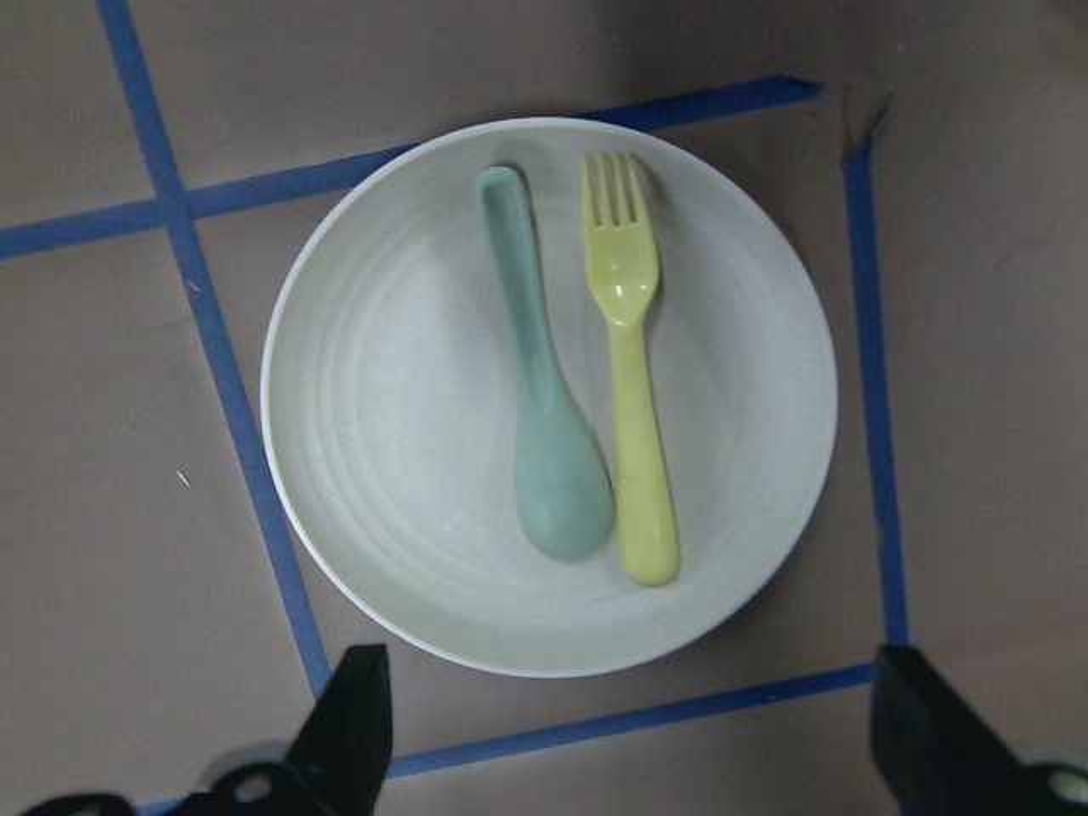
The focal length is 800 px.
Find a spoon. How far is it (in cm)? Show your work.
Position in the image: (561, 476)
Edge pixels: (508, 167), (574, 557)
Span in pixels = √((574 - 508)² + (557 - 167)²) = 396 px
Actual span ≈ 15.3 cm
Depth = focal length × actual span / span in pixels = 800 × 15.3 / 396 = 30.9 cm
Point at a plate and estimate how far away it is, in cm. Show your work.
Position in the image: (386, 369)
Edge pixels: (260, 396), (835, 396)
Span in pixels = 835 - 260 = 575 px
Actual span ≈ 20.4 cm
Depth = focal length × actual span / span in pixels = 800 × 20.4 / 575 = 28.4 cm
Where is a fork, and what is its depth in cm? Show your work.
Position in the image: (621, 247)
Edge pixels: (608, 153), (661, 584)
Span in pixels = √((661 - 608)² + (584 - 153)²) = 434 px
Actual span ≈ 16.2 cm
Depth = focal length × actual span / span in pixels = 800 × 16.2 / 434 = 29.9 cm
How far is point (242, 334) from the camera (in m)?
0.293
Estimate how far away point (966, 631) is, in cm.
34.3
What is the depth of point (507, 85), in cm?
27.3
